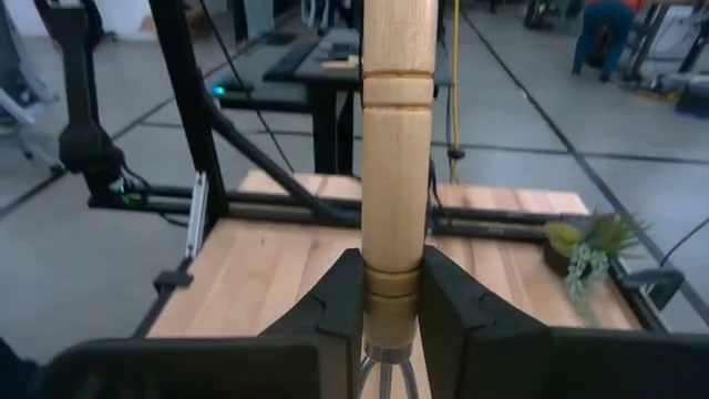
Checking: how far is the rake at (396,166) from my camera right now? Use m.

0.09

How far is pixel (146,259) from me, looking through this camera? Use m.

1.81

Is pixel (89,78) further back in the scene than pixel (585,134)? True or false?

false

